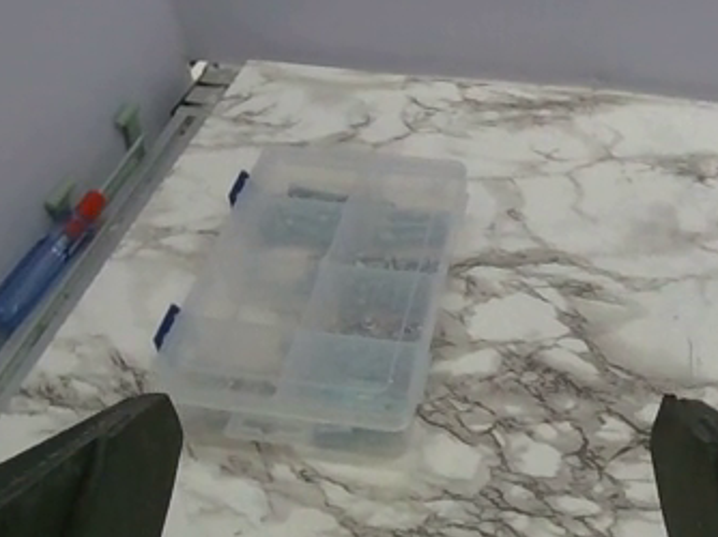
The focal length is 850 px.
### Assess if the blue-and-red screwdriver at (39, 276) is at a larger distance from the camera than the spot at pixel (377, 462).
yep

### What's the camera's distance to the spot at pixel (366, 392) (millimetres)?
418 millimetres

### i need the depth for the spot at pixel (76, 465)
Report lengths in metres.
0.114 metres

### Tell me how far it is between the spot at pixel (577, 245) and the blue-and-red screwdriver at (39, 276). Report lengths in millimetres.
346 millimetres

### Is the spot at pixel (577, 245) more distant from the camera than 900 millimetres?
nope

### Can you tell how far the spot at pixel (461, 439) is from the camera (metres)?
0.435 metres

